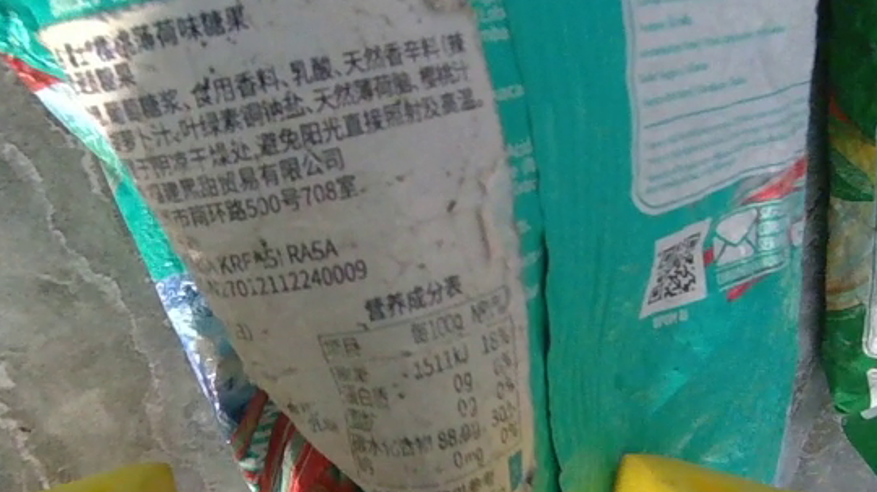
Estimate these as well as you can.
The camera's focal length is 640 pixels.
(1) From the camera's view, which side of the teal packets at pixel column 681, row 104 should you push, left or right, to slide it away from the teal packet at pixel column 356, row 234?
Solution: left
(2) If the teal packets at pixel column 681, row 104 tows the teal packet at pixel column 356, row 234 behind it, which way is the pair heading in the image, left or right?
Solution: right
